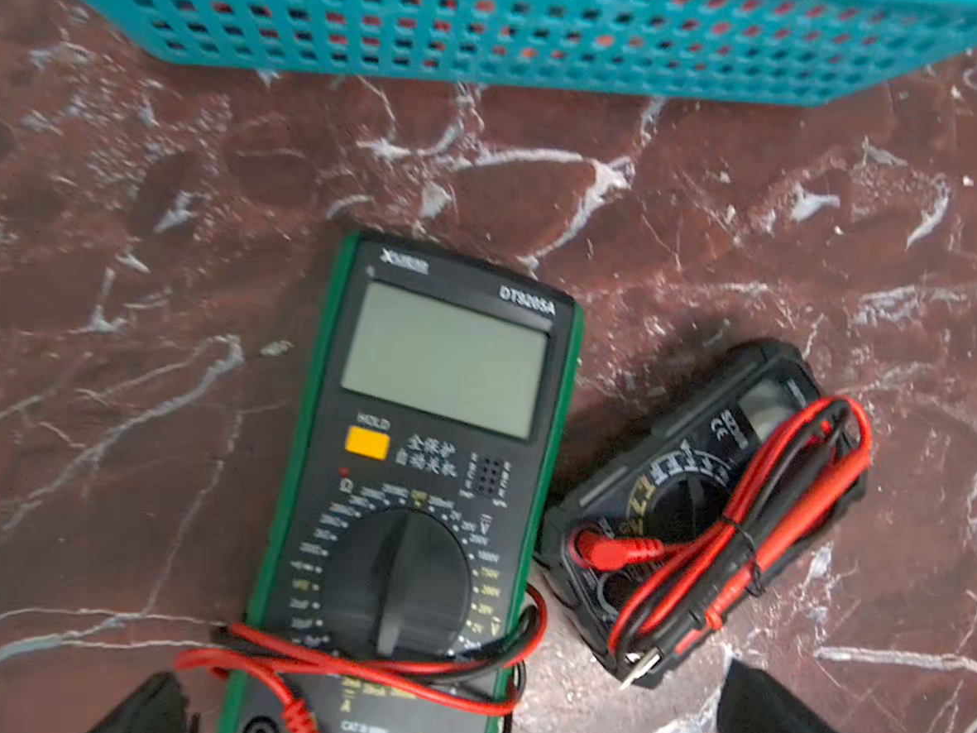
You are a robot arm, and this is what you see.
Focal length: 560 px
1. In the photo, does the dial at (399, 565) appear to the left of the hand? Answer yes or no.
Yes
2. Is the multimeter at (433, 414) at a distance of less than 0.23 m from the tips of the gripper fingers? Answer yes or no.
Yes
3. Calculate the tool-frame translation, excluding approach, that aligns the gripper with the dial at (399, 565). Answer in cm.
1.7 cm to the left and 3.3 cm down
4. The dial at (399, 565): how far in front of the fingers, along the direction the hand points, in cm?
6.2 cm
